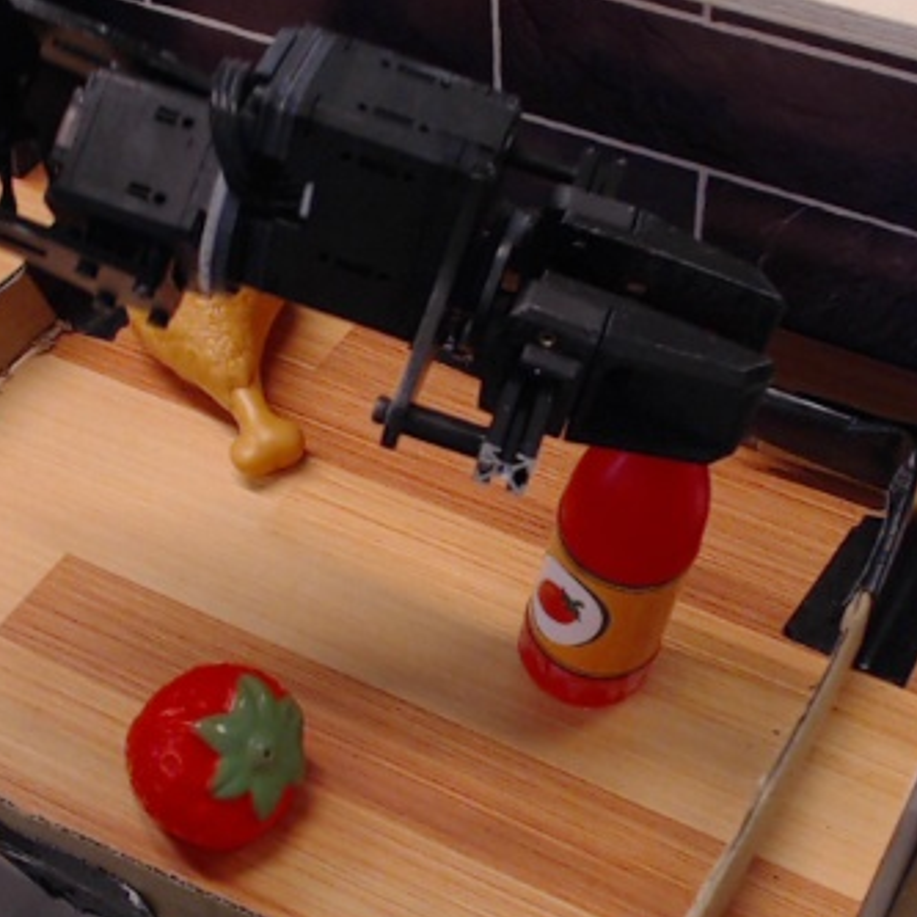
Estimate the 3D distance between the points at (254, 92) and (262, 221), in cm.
2.5
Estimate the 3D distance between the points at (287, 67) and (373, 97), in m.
0.017
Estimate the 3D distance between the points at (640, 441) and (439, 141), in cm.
7.0
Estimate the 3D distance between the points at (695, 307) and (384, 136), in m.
0.077
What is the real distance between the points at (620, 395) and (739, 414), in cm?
2.3
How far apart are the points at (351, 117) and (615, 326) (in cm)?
6.1
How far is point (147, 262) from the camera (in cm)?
33.1
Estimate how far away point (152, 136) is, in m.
0.323
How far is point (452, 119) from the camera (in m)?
0.307
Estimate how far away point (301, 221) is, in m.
0.316
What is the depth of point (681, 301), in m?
0.339
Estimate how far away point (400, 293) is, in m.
0.322
